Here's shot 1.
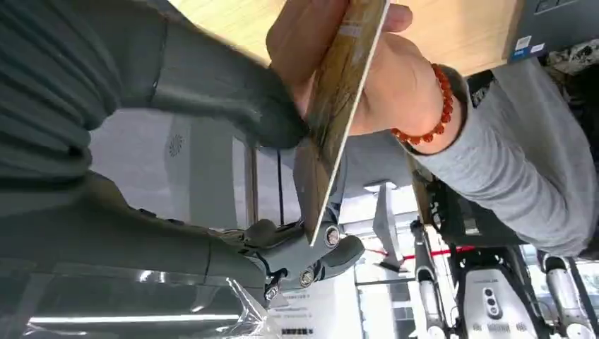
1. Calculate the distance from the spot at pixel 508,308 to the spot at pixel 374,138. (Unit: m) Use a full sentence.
The distance separating the spot at pixel 508,308 and the spot at pixel 374,138 is roughly 1.47 metres.
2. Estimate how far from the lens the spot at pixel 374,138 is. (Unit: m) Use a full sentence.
From the lens, the spot at pixel 374,138 is about 2.49 metres away.
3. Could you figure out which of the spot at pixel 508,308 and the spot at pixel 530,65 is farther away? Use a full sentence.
Comparing the spot at pixel 530,65 and the spot at pixel 508,308, the more distant object is the spot at pixel 508,308.
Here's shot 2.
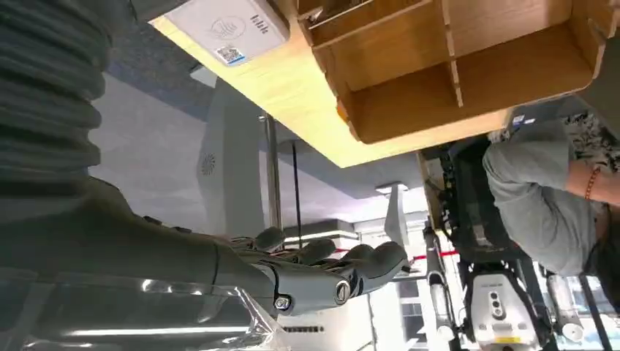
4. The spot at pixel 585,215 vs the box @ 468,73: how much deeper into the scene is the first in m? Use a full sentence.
The front-to-back separation from the box @ 468,73 back to the spot at pixel 585,215 is 0.38 metres.
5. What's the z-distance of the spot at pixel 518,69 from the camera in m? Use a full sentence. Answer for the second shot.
From the lens, the spot at pixel 518,69 is about 0.27 metres away.
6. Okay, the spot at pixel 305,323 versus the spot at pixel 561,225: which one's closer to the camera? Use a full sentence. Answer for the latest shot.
The nearer to the camera, of the spot at pixel 305,323 and the spot at pixel 561,225, is the spot at pixel 561,225.
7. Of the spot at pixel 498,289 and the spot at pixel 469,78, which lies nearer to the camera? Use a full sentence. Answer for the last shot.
Of the spot at pixel 469,78 and the spot at pixel 498,289, the one nearer the lens is the spot at pixel 469,78.
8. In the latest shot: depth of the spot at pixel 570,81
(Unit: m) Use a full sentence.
The scene depth at the spot at pixel 570,81 is 0.25 metres.
